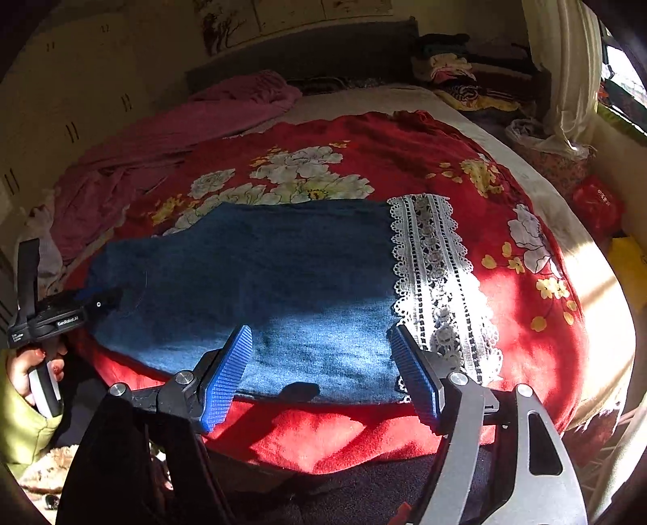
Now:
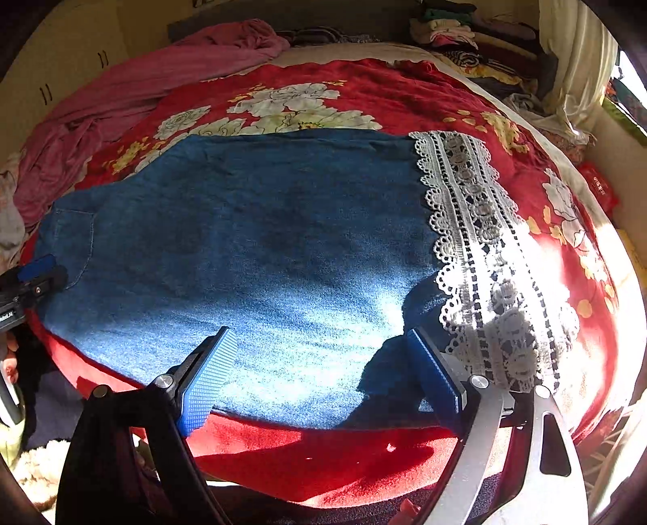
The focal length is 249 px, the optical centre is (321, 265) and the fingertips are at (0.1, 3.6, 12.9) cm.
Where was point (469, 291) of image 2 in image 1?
[416, 313]
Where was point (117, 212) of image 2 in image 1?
[166, 260]
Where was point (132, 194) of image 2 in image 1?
[178, 248]
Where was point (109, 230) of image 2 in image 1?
[161, 274]
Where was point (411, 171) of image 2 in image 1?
[385, 232]
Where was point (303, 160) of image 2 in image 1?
[308, 226]
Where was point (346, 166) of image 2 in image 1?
[338, 230]
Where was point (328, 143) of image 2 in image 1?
[326, 213]
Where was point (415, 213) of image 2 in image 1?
[384, 263]
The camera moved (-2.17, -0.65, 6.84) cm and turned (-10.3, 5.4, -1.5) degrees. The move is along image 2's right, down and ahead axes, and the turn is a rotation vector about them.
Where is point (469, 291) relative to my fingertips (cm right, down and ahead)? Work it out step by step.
Match in image 1: (416, 313)
Lens distortion: too large to triangulate
Depth by eye ≈ 10.3 cm
Right of the camera ≈ 7.0 cm
Down from the camera ≈ 1.2 cm
Offset = (right, down, depth) - fingertips = (7.0, 1.2, 10.3) - (0.1, 3.6, 12.9) = (6.9, -2.4, -2.6) cm
Between the fingers? no
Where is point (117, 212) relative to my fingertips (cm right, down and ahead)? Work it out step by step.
Match in image 1: (166, 260)
Lens distortion: too large to triangulate
Depth by eye ≈ 16.9 cm
Right of the camera ≈ -19.0 cm
Down from the camera ≈ -4.9 cm
Offset = (right, down, depth) - fingertips = (-19.0, -4.9, 16.9) - (0.1, 3.6, 12.9) = (-19.1, -8.5, 4.0) cm
Between the fingers? no
